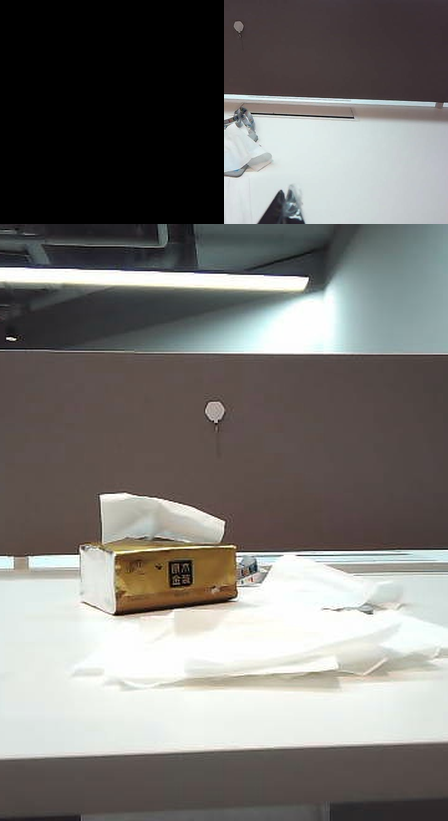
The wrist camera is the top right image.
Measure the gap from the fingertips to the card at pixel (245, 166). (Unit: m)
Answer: 0.339
